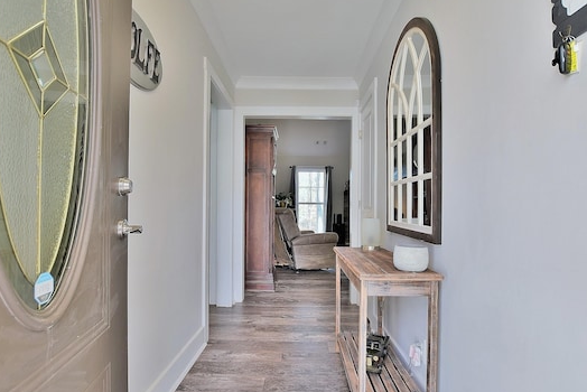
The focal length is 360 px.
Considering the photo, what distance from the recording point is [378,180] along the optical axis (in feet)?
9.39

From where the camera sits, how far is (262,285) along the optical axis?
4284mm

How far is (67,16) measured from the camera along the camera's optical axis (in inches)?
25.9

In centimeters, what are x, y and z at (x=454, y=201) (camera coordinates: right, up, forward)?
(67, -2, 150)

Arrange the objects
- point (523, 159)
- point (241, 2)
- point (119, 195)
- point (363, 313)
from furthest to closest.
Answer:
1. point (241, 2)
2. point (363, 313)
3. point (523, 159)
4. point (119, 195)

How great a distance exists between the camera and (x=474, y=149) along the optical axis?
4.40 feet

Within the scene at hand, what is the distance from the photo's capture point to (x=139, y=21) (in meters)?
1.53

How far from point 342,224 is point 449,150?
22.7 ft

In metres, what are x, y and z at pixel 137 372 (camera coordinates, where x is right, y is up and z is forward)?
(-0.69, -0.78, 1.55)

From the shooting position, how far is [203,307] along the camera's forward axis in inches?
103

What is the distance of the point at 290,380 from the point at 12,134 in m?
2.02

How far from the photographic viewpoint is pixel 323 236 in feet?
18.8

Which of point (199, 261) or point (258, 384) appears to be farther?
point (199, 261)

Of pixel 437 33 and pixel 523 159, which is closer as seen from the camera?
pixel 523 159

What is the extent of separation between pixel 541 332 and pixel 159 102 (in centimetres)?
180

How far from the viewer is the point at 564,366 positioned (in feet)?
2.87

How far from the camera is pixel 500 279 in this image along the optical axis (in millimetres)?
1160

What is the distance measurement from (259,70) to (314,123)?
13.4ft

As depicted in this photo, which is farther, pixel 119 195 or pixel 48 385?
pixel 119 195

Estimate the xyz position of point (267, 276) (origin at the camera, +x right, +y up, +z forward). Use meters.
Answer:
(-0.32, -0.98, 4.31)

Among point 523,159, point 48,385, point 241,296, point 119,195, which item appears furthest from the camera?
point 241,296

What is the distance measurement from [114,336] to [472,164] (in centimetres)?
129

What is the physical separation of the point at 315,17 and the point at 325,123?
198 inches
